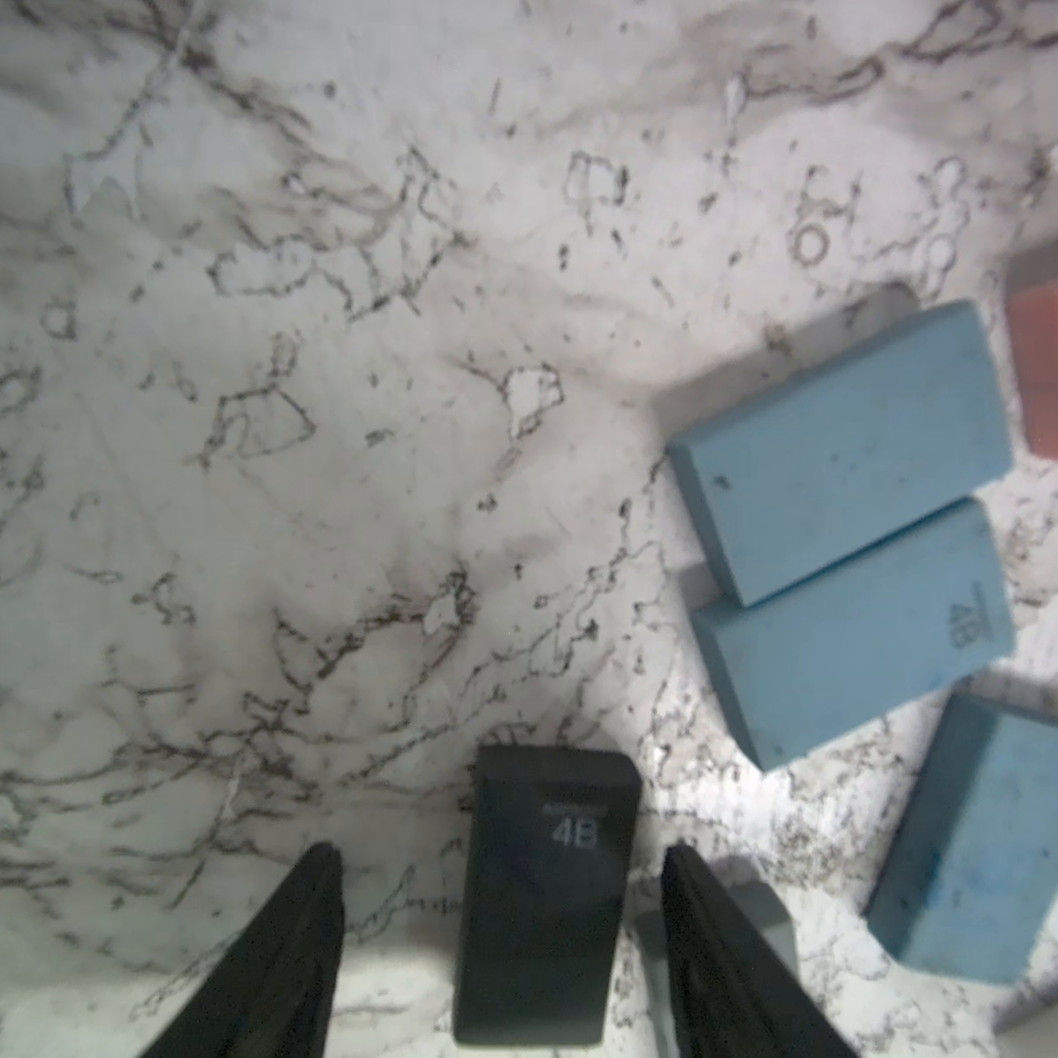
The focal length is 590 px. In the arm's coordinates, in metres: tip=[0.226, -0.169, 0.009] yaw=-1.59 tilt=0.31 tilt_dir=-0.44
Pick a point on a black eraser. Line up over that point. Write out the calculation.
Black eraser: pixel (545, 917)
Going straight down, the gripper lands at: (494, 873)
Error right in the image: about 0.006 m
Error up in the image: about -0.001 m
Image right, in the arm's axes = (cos(yaw), sin(yaw)) = (cos(-1.59), sin(-1.59)) = (-0.019, -1.000)
Image up, in the arm's axes = (-sin(yaw), cos(yaw)) = (1.000, -0.019)
Move = error right * image right + error up * image up = 0.006 * (-0.019, -1.000) + (-0.001) * (1.000, -0.019) = (-0.001, -0.006) m
Goal = tip + move = (0.226, -0.169) + (-0.001, -0.006) = (0.225, -0.175) m
Length of the move = sqrt((-0.001)^2 + (-0.006)^2) = 0.006 m
Lined up before moving (within 0.02 m)? 0.006 < 0.02, so yes
